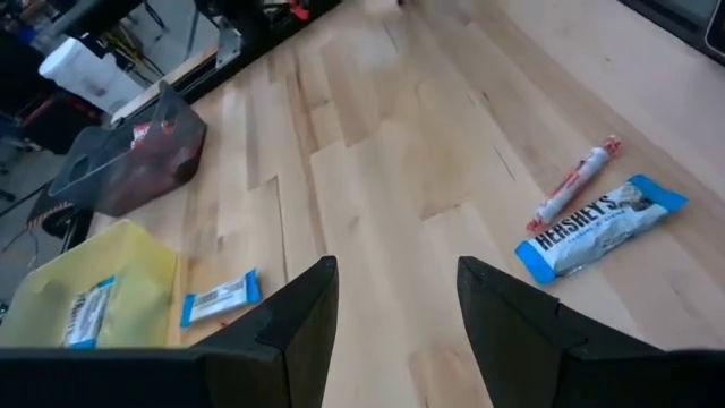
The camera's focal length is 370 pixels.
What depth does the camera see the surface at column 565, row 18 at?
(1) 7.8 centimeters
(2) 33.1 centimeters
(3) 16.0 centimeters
(2)
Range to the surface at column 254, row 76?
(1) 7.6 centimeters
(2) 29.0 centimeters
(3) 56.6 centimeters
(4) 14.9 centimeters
(3)
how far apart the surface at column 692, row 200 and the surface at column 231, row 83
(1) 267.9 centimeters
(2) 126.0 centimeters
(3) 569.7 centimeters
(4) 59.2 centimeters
(4)
